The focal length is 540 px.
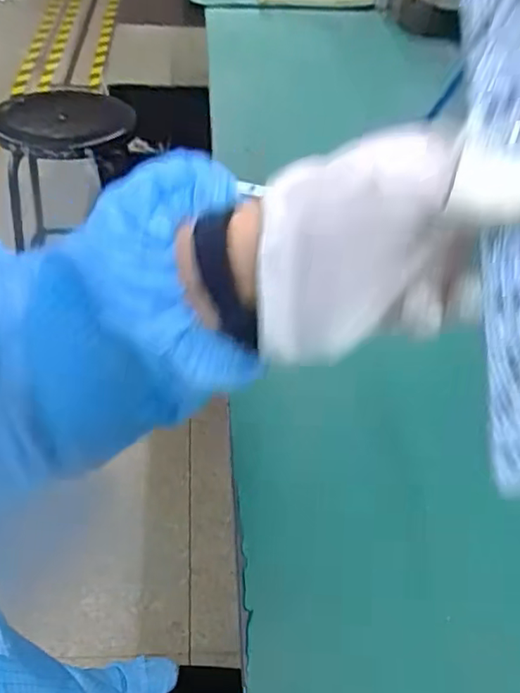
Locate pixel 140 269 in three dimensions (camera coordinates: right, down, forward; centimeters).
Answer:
(-5.3, -2.6, 24.7)

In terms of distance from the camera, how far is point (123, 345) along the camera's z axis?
0.257m

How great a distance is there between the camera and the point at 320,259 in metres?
0.231

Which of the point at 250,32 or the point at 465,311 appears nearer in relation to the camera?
the point at 465,311

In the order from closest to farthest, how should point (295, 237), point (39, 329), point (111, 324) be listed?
point (295, 237) → point (111, 324) → point (39, 329)

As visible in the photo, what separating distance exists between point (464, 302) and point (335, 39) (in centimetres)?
99.0

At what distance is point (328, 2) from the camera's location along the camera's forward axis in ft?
3.670

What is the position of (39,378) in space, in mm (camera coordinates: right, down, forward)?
(-119, 22, 287)

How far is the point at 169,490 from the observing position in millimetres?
1175

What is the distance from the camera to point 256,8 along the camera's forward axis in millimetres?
1076

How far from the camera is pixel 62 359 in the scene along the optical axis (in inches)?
11.07

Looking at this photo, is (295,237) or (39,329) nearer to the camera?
(295,237)

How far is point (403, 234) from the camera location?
219mm

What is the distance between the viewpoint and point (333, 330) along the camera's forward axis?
254mm

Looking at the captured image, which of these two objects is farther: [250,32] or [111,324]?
[250,32]

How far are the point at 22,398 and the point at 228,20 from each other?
0.949 metres

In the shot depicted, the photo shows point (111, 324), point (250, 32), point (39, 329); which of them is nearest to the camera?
point (111, 324)

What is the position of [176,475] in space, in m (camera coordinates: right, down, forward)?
(-0.199, 0.313, 1.201)

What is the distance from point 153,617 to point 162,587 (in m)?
0.071

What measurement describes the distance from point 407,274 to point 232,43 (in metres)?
1.003

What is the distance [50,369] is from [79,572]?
0.859 meters

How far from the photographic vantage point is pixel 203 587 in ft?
3.327
